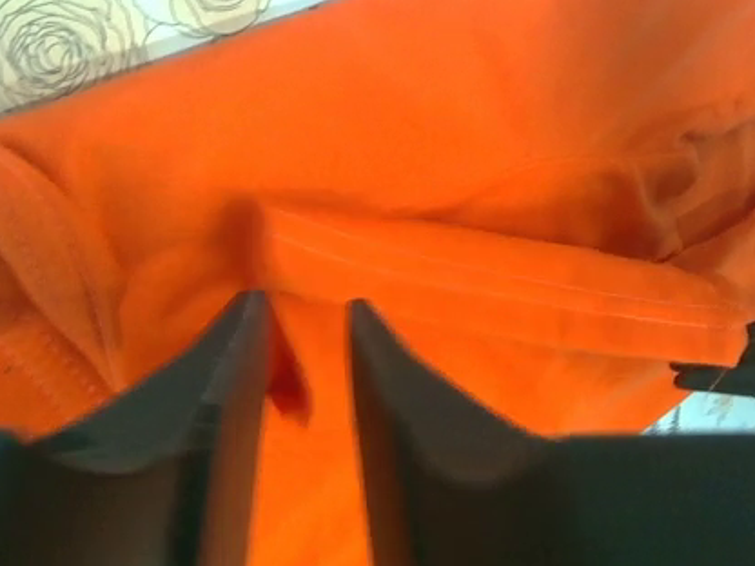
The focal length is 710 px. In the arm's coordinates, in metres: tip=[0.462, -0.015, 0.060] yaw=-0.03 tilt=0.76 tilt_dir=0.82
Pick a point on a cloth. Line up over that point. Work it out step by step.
Cloth: at (596, 146)
Where the gripper would land: (222, 252)
Offset right in the image: about 0.137 m
Offset up in the image: about 0.014 m
Image right, in the arm's axes = (cos(yaw), sin(yaw)) = (cos(-0.03), sin(-0.03)) = (1.000, -0.030)
Image up, in the arm's axes = (-sin(yaw), cos(yaw)) = (0.030, 1.000)
Move = offset right * image right + offset up * image up = 0.137 * (1.000, -0.030) + 0.014 * (0.030, 1.000) = (0.137, 0.010) m
Goal = tip + move = (0.462, -0.015) + (0.137, 0.010) = (0.599, -0.005) m
Distance to move = sqrt(0.137^2 + 0.010^2) = 0.137 m
Lined up before the move (within 0.02 m)? 0.137 >= 0.02, so no
